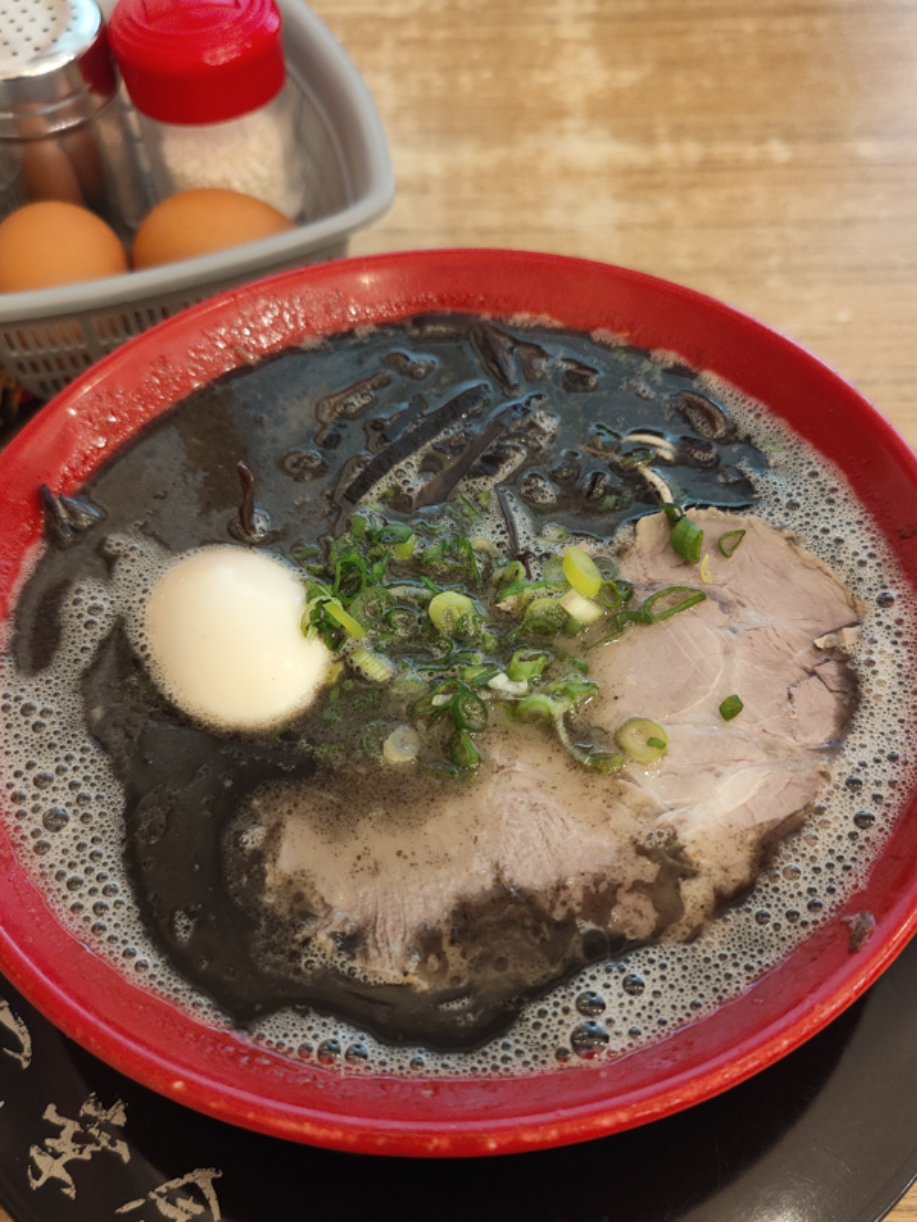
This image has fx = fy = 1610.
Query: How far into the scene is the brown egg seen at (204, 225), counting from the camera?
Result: 558 mm
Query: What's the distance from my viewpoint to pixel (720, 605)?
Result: 471 mm
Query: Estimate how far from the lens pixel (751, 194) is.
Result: 655 mm
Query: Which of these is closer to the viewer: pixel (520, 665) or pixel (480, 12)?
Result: Pixel (520, 665)
